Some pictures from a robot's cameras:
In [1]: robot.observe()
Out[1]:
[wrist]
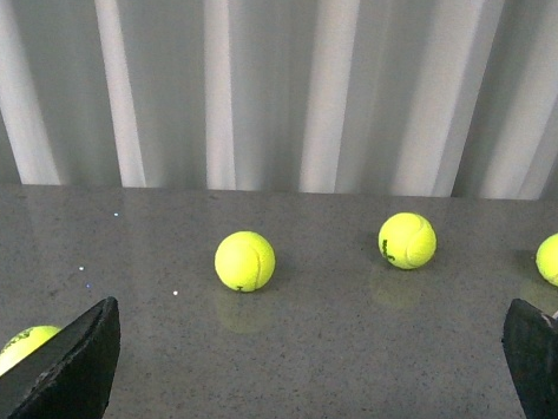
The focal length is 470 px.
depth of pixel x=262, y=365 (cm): 44.0
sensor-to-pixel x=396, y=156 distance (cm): 74.2
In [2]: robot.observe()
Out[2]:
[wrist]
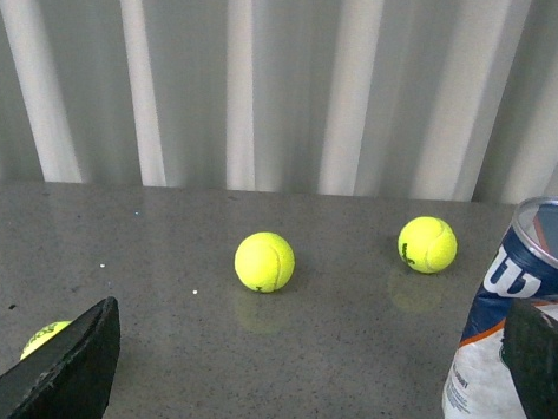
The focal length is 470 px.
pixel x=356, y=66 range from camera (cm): 64.8
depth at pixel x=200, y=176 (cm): 76.3
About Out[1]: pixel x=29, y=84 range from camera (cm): 64.2
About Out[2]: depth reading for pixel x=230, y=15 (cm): 61.7
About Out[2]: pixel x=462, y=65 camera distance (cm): 65.3
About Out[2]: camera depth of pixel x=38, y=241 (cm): 59.4
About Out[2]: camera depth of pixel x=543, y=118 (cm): 68.5
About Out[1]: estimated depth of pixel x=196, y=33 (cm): 63.0
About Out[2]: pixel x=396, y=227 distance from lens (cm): 68.3
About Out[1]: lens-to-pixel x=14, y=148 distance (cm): 69.5
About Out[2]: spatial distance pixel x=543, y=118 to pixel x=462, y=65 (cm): 14.8
